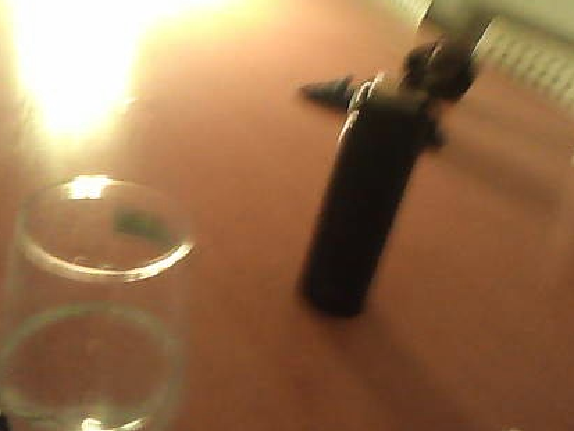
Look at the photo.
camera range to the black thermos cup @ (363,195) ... 48.6 centimeters
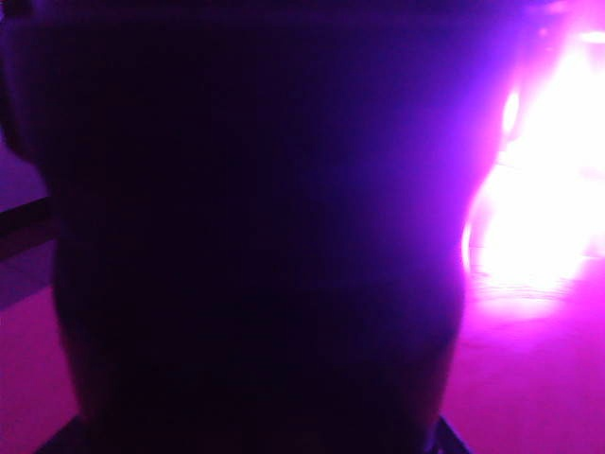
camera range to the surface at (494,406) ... 46.6 centimeters
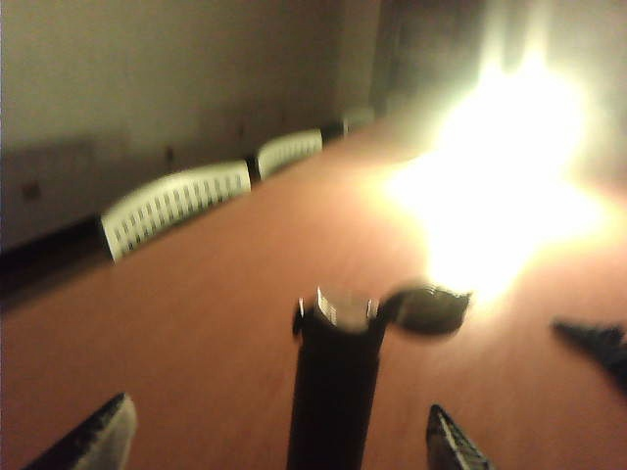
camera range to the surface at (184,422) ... 48.0 centimeters
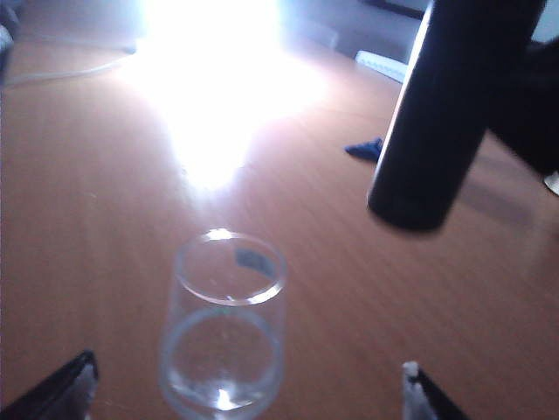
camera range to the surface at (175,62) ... 142.7 centimeters
